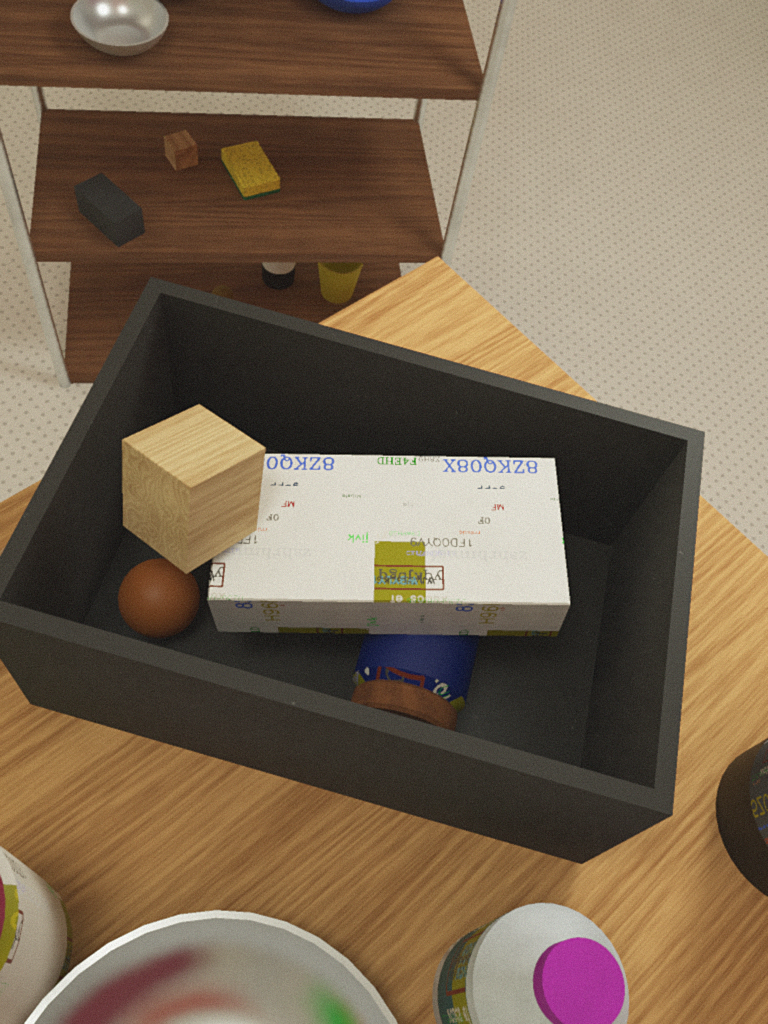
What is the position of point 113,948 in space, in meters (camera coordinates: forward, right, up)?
(0.401, -0.118, -0.190)

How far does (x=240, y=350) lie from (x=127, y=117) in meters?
1.143

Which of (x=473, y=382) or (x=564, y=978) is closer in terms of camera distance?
(x=564, y=978)

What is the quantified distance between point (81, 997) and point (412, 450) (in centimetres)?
32.0

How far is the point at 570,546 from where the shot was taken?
22.36 inches

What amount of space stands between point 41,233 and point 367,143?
53.6 cm

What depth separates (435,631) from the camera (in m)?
0.457

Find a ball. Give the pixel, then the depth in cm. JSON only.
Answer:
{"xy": [158, 598], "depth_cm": 47.4}

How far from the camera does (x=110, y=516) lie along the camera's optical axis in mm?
499

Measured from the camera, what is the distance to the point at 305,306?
1.675 m

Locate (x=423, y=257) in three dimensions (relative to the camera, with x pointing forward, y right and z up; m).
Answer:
(1.388, 0.060, 0.385)

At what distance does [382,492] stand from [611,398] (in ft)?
4.264

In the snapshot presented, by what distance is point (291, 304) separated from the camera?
5.490 ft

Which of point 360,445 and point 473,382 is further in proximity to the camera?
point 360,445

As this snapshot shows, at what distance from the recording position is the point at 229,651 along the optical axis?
507mm

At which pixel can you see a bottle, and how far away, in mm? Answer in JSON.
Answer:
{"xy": [532, 972], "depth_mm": 339}

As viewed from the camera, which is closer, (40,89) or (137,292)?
(40,89)

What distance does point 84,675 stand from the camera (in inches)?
16.30

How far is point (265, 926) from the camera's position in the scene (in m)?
0.414
